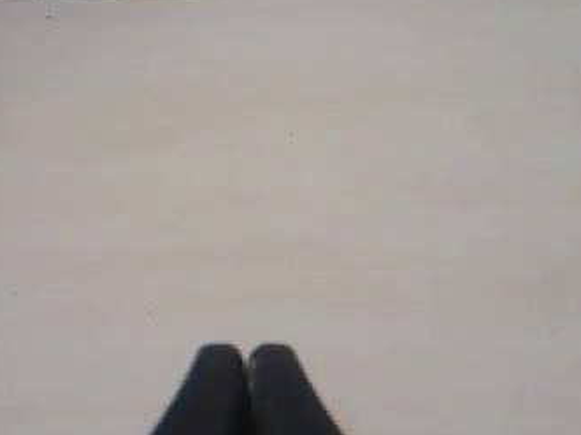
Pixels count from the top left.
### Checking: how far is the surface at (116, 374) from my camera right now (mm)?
Roughly 340mm from the viewpoint.

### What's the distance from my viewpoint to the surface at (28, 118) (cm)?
Close to 49.7cm.

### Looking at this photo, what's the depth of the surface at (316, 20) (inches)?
Approximately 23.8in.

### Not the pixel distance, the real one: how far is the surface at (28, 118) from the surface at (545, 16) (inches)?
Close to 13.9in.

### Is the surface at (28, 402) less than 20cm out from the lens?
no

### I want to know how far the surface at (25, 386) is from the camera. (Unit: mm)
I'd say 335mm.

